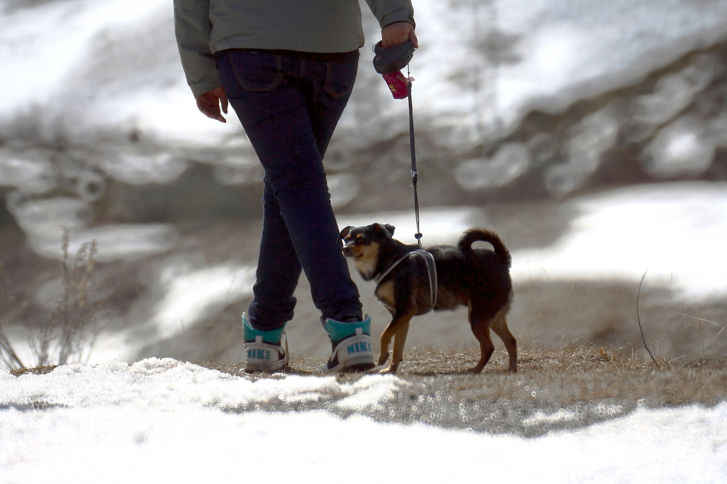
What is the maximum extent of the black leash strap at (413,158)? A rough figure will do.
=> Roughly 0.5m at its longest.
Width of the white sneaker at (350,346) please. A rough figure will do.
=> My estimate is 0.1m.
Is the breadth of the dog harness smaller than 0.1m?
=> No
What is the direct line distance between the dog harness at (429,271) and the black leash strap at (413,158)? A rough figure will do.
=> It's about 0.4m.
